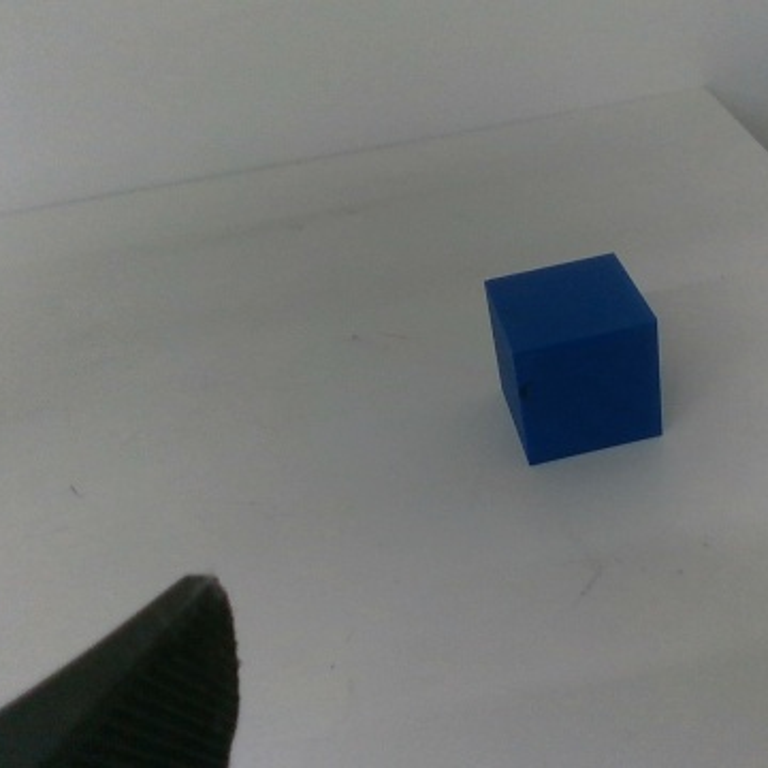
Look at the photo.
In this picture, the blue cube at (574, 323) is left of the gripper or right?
Right.
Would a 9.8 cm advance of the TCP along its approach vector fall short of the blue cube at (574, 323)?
Yes.
